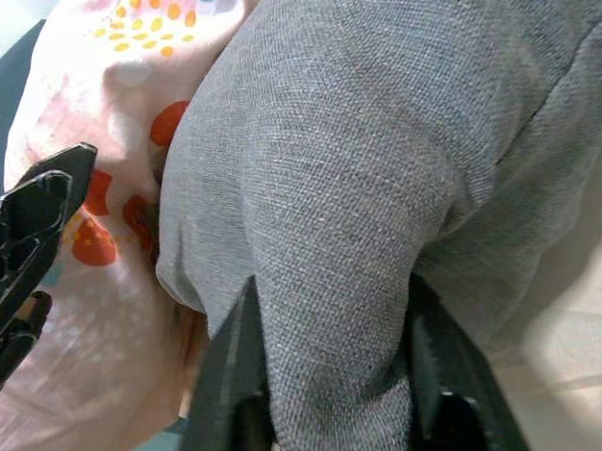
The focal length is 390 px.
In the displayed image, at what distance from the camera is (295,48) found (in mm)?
91

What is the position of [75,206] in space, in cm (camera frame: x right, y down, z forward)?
(-7.8, -0.7, 13.5)

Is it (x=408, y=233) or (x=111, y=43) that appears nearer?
(x=408, y=233)

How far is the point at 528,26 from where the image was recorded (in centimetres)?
8.1

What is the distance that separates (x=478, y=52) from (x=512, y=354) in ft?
0.372

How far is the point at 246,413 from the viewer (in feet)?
0.212

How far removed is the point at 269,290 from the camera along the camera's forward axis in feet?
0.242

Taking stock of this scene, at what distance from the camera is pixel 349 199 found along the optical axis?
0.230 feet

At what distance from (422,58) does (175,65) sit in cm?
17.3

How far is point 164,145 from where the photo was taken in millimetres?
235

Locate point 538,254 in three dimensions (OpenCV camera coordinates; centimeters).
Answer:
(7.3, 0.9, 12.1)

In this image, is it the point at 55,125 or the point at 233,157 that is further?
the point at 55,125

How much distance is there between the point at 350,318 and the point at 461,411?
23 millimetres

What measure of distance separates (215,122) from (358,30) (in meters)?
0.063

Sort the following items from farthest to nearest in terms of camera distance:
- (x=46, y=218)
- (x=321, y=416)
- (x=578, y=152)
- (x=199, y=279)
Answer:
(x=199, y=279)
(x=46, y=218)
(x=578, y=152)
(x=321, y=416)

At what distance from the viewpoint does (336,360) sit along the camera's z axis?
67 millimetres

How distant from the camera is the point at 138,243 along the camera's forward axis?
0.787ft

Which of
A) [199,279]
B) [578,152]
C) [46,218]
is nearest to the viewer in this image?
[578,152]

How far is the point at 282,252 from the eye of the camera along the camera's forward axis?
0.239ft

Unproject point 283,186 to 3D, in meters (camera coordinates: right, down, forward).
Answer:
(-0.003, -0.008, 0.076)

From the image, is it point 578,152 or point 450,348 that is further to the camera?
point 578,152

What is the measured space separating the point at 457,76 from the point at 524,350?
4.37 inches

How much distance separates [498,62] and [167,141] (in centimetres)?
19.8
